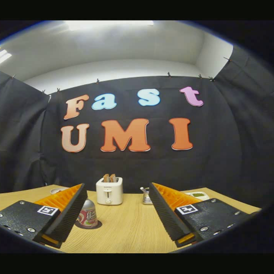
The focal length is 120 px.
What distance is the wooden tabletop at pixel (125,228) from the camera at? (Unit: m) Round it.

0.33m.

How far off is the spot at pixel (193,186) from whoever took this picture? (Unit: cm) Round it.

80cm.

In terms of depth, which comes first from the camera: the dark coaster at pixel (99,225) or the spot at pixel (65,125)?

The dark coaster at pixel (99,225).

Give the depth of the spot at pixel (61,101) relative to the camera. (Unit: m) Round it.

1.04m.

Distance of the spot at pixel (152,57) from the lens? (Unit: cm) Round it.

176cm.

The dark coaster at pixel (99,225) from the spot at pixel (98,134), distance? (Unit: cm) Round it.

75cm.

